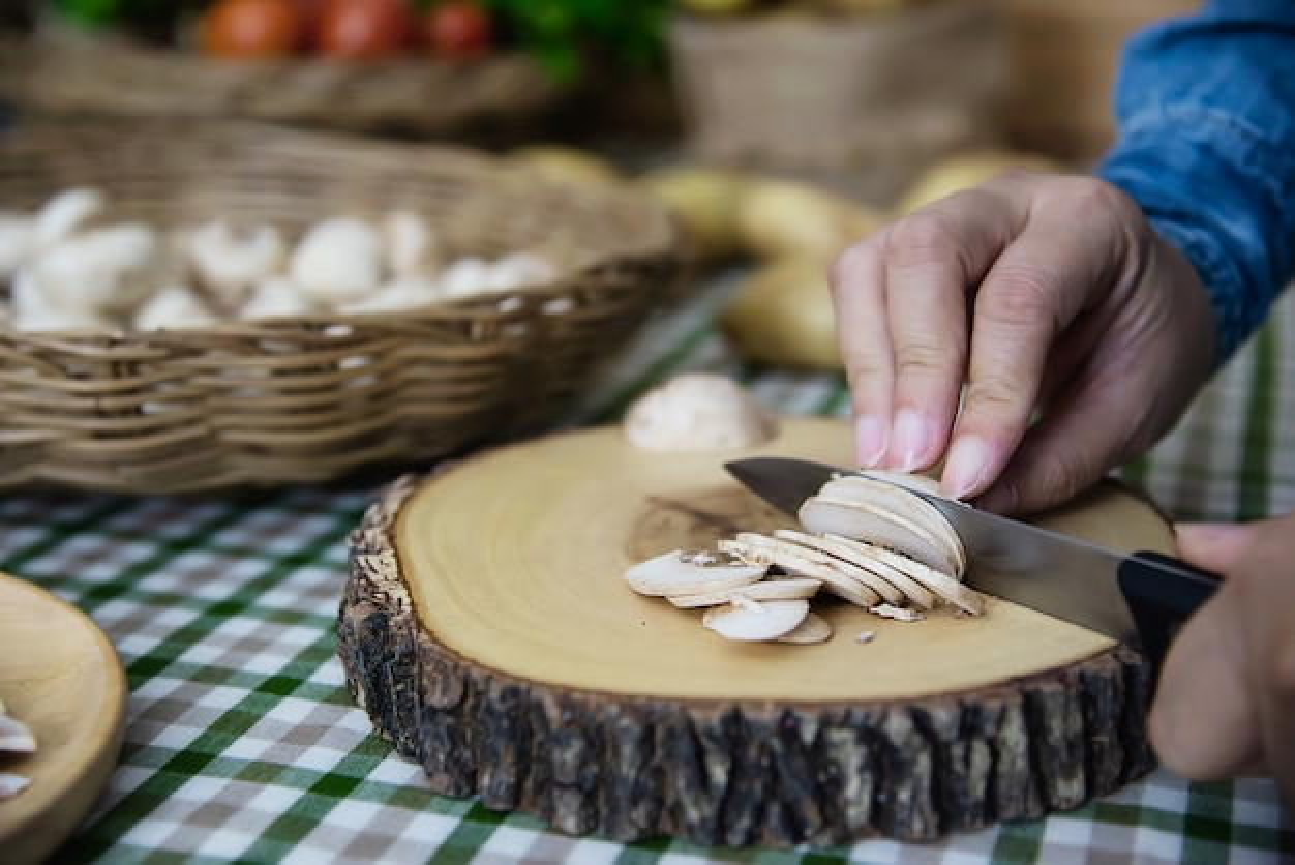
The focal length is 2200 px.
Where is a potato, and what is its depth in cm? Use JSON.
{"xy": [967, 174], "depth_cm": 113.0}
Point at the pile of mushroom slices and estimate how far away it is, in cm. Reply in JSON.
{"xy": [828, 559], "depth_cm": 62.7}
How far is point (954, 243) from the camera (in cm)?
67.5
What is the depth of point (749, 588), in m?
0.62
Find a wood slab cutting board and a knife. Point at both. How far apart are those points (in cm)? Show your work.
Wood slab cutting board: at (687, 698), depth: about 57.9 cm
Knife: at (1031, 561), depth: about 62.0 cm
Gap across the image: about 10.3 cm
Depth gap = 62.0 - 57.9 = 4.1 cm
Straight-line distance = sqrt(gap across the image^2 + depth gap^2) = sqrt(10.3^2 + 4.1^2) = 11.1 cm
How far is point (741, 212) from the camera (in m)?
1.19
